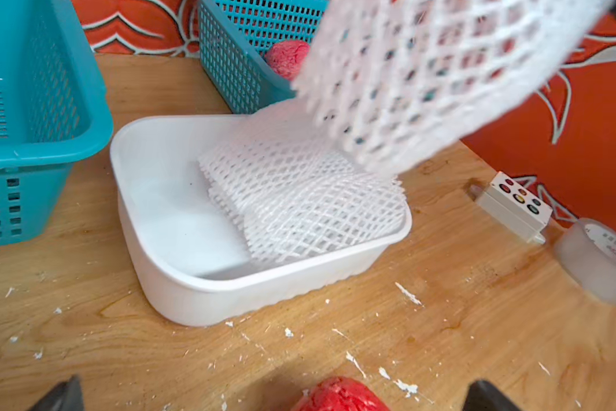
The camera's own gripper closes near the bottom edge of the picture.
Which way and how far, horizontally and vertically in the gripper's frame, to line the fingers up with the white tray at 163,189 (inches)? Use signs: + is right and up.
-4.0, -3.0
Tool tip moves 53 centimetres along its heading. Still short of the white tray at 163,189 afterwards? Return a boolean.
False
